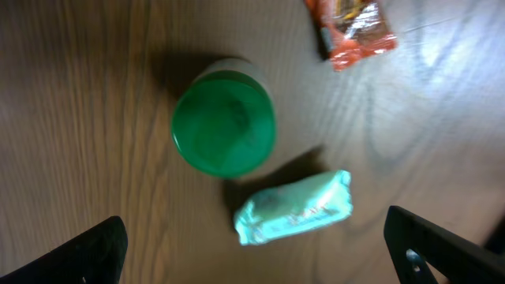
Between the pale teal packet at (293,208) and the small round container at (223,119), which sits closer to the tool tip?
The small round container

As the gripper's camera sees it, which way, up or down, to aim at the red-orange packet at (358,36)?
Up

For alignment with the red-orange packet at (358,36), what lateral step should the arm take? (Unit: cm)
8.2 cm right

Distance the end effector must still advance to come level with the red-orange packet at (358,36)? (Unit: cm)
About 13.8 cm

